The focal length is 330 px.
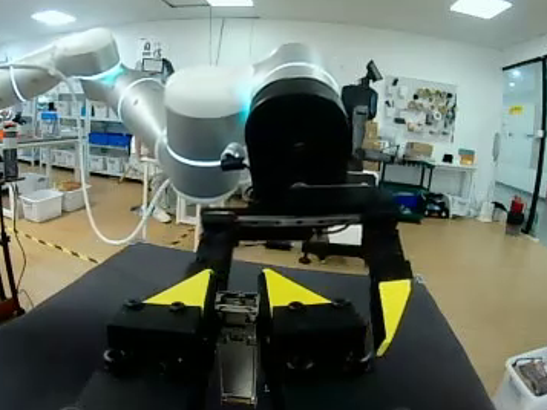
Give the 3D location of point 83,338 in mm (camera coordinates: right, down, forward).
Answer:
(-261, 203, 375)

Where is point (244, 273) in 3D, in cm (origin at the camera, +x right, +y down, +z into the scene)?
(-5.9, 14.3, 66.3)

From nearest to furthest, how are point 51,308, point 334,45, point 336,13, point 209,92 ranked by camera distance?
1. point 209,92
2. point 51,308
3. point 336,13
4. point 334,45

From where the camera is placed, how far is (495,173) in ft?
12.767

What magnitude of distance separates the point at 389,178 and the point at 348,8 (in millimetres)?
2173

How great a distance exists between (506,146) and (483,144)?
377 millimetres

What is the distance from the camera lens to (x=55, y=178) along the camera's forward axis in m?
3.625

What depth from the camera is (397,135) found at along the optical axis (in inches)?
157.12

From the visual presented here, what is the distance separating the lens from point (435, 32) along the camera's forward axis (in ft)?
11.446

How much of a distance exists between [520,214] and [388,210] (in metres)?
4.227

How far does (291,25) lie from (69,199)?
3470 millimetres

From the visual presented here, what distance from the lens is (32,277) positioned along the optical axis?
1593mm

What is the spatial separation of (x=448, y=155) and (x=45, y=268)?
4.585 meters

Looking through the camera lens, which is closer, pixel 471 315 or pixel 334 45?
pixel 471 315

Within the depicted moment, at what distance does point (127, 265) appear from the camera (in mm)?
614

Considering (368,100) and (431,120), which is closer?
(368,100)

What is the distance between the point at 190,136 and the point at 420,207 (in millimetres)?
3839

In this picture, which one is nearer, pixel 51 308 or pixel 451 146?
pixel 51 308

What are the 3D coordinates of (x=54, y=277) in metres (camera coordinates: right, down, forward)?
(-1.350, 0.517, 1.665)

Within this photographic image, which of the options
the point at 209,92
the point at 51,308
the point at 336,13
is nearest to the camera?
the point at 209,92

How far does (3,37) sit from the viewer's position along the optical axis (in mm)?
3768

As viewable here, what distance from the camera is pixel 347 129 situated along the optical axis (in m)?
0.193

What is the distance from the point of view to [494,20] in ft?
8.788
